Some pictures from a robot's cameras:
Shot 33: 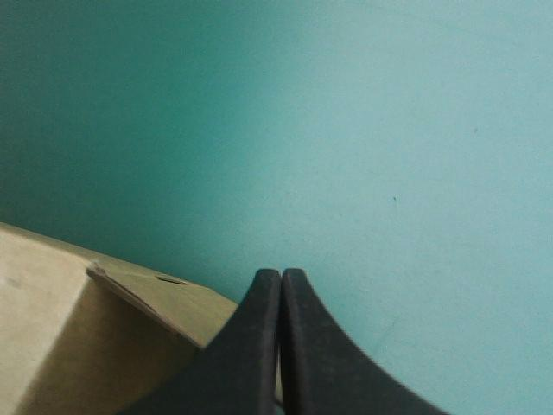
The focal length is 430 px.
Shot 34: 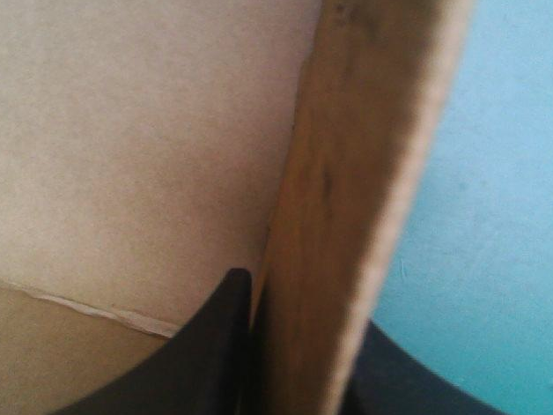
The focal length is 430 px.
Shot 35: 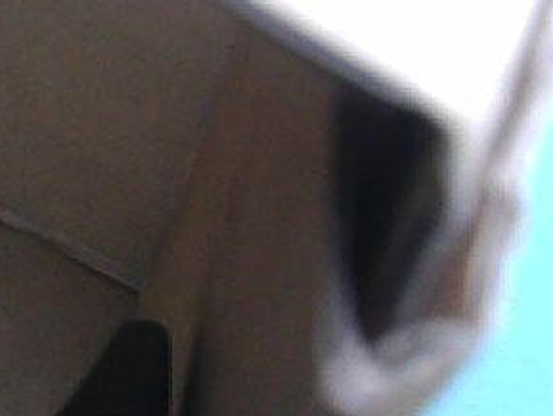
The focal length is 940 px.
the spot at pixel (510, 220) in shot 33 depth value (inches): 13.0
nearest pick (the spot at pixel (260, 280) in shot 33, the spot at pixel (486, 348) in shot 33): spot at pixel (260, 280) in shot 33
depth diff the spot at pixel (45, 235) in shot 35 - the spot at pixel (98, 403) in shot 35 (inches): 5.6
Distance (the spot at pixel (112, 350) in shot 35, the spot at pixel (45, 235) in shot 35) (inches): 5.4
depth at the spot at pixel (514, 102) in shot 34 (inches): 5.8
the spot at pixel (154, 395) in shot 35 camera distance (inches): 3.9
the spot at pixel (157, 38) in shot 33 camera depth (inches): 15.2
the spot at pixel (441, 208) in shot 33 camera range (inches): 13.3
